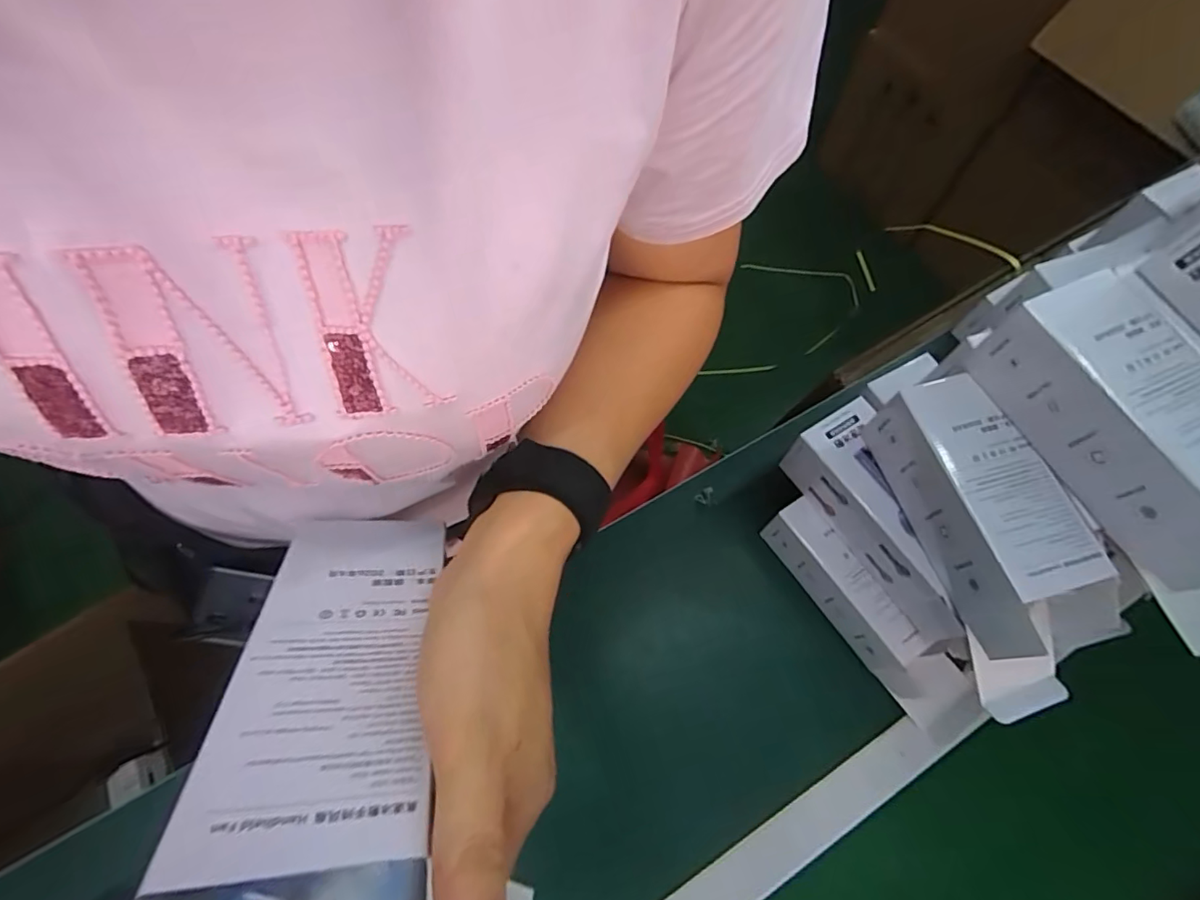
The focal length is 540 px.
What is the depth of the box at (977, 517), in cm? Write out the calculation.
Endpoints: (927, 381), (1070, 651)
Actual size ~ 22.4 cm
Apparent size = sqrt((1070 - 927)**2 + (651 - 381)**2) = 306 px
Depth = focal length * actual size / apparent size = 540 * 22.4 / 306 = 39.5 cm
